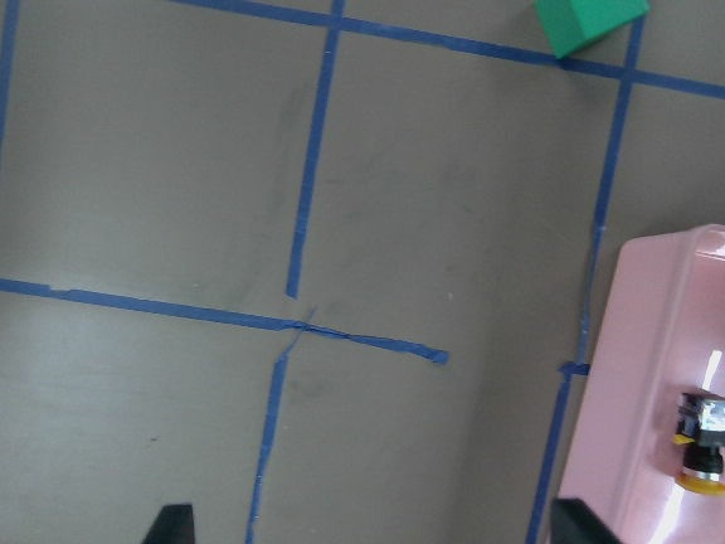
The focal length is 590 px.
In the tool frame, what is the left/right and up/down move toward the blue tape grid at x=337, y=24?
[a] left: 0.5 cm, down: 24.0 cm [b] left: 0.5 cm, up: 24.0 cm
[b] left: 0.5 cm, up: 24.0 cm
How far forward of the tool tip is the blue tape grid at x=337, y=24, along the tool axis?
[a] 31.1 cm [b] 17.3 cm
[a] 31.1 cm
